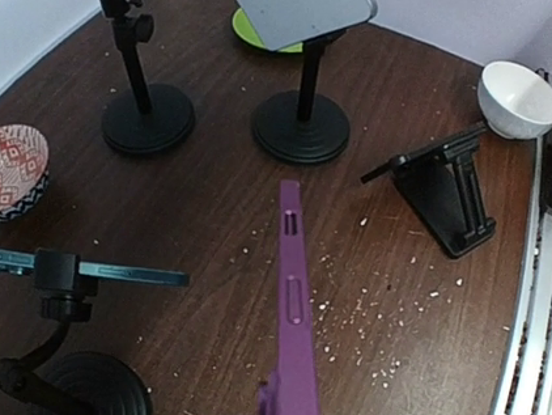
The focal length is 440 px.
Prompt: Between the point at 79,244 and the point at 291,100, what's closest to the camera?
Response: the point at 79,244

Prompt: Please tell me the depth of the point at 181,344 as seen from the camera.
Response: 36.7 cm

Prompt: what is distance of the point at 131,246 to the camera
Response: 41.7 cm

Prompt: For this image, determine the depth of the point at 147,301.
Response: 38.7 cm

